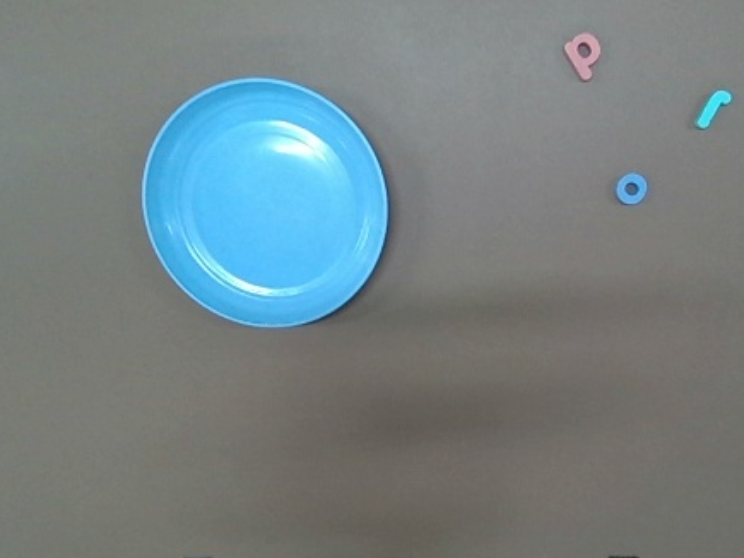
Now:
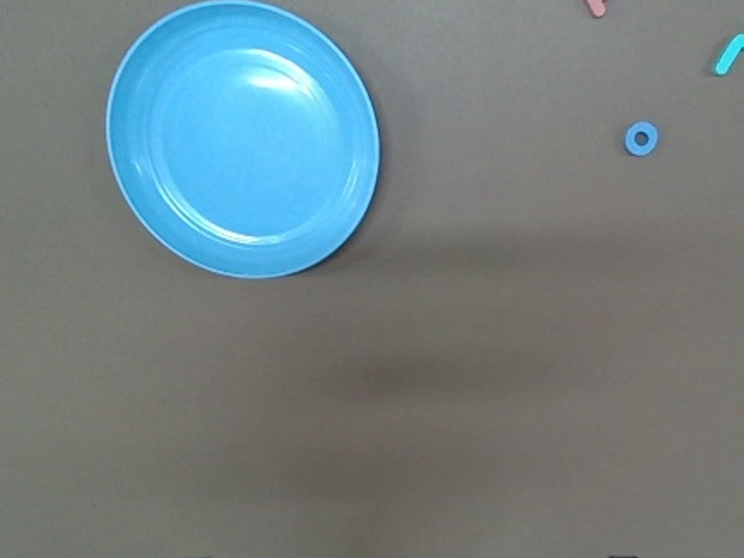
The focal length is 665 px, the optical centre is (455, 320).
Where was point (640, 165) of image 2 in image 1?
[632, 213]
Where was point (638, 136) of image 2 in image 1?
[629, 186]
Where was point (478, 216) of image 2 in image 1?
[481, 265]
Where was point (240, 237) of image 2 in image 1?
[261, 289]
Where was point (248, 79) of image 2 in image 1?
[269, 147]
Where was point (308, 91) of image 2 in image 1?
[323, 156]
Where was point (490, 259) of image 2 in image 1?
[494, 304]
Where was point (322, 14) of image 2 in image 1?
[334, 87]
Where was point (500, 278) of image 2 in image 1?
[504, 322]
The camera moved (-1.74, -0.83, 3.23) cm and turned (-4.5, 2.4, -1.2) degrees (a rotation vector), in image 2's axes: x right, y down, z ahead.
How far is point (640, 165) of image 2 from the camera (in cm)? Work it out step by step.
In image 1: (632, 213)
Lens distortion: small
Corrected for the turn = (632, 213) rotated by (4.5, -2.4, 1.2) degrees = (608, 164)
Parallax in x = 608 − 640 = -32 px
Pixels from centre = 608 − 455 = 153 px
Depth = (focal length × move right − pixels from centre × move ahead) / parallax = (665 × (-1.74) − 153 × 3.23) / (-32) = (-1157.1 − 494.19) / (-32) = -1651.29 / (-32) = 51.6 cm
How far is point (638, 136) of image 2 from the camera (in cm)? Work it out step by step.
In image 1: (629, 186)
Lens distortion: small
Corrected for the turn = (629, 186) rotated by (4.5, -2.4, 1.2) degrees = (606, 136)
Parallax in x = 606 − 638 = -32 px
Pixels from centre = 606 − 455 = 151 px
Depth = (focal length × move right − pixels from centre × move ahead) / parallax = (665 × (-1.74) − 151 × 3.23) / (-32) = (-1157.1 − 487.73) / (-32) = -1644.83 / (-32) = 51.4 cm
